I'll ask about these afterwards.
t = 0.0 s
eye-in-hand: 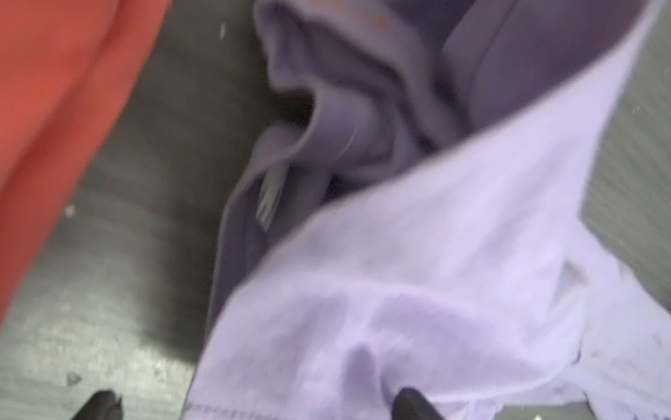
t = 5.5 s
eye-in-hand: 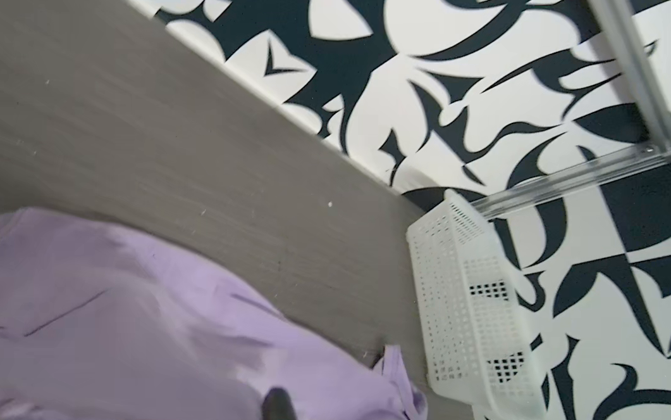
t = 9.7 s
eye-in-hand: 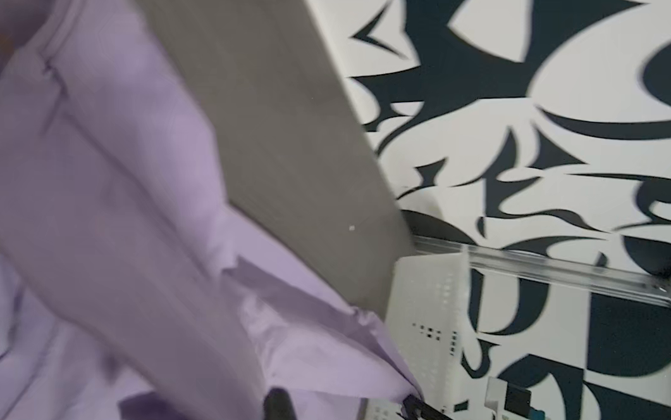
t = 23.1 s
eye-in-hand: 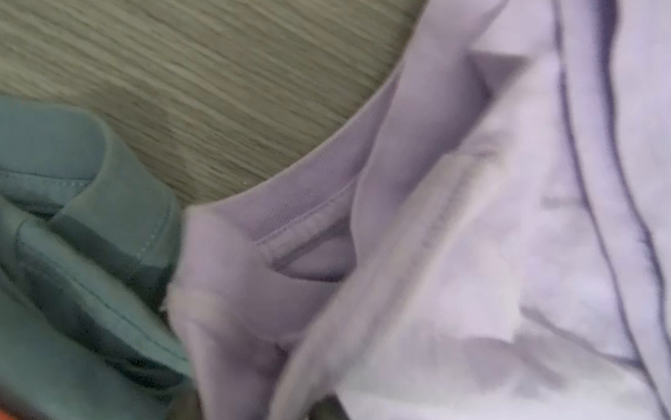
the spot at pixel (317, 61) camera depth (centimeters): 14.1
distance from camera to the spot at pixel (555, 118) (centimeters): 14.7
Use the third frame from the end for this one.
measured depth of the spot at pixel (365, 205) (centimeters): 78.3
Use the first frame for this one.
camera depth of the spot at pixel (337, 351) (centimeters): 12.9
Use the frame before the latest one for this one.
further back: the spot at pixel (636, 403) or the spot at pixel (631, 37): spot at pixel (636, 403)
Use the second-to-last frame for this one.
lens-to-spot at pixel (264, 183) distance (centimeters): 34.6
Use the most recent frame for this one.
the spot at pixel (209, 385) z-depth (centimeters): 10.1
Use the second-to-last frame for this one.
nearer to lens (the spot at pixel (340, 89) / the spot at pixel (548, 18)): spot at pixel (548, 18)
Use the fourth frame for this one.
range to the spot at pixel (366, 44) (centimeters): 14.5
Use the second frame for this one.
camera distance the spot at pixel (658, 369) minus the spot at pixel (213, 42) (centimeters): 22.2
